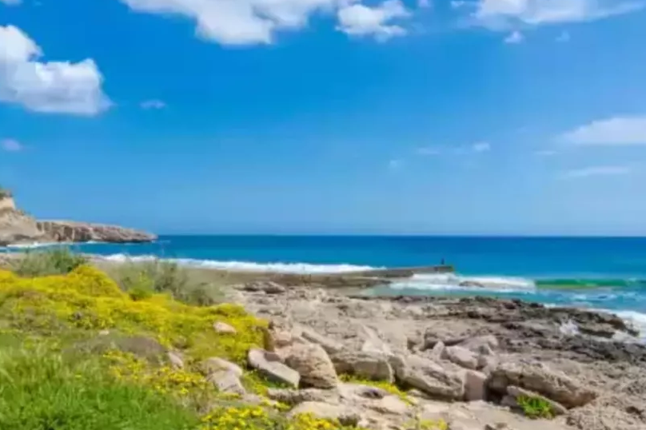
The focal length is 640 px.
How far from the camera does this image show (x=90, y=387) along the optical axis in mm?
6663

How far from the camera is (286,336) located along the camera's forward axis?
37.0 feet

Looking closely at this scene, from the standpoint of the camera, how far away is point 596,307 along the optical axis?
30.1 m

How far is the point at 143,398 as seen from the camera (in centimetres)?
657

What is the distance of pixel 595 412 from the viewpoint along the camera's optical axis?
10.6m

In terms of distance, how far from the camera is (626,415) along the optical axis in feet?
36.0

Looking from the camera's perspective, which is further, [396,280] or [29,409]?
[396,280]

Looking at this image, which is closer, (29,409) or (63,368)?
(29,409)

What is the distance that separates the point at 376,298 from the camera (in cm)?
2966

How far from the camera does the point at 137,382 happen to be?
23.7ft

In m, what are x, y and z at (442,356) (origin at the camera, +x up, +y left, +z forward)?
(-3.16, -2.62, 14.18)

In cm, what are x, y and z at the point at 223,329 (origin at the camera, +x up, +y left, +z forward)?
(-197, 170, 1087)

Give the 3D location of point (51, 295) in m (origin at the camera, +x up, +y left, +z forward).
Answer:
(-1.63, 5.44, 12.74)

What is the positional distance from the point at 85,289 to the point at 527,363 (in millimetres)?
9315

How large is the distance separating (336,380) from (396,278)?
111ft

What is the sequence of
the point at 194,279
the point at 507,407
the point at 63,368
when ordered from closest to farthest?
the point at 63,368 → the point at 507,407 → the point at 194,279

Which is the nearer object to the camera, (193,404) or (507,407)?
(193,404)

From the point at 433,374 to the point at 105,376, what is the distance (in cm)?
574

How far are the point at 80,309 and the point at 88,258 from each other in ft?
36.7

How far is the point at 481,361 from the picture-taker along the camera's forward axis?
44.2 ft

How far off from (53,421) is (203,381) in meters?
2.19

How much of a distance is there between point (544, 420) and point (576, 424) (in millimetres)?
478

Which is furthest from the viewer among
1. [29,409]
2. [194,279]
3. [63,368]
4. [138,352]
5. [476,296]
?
[476,296]
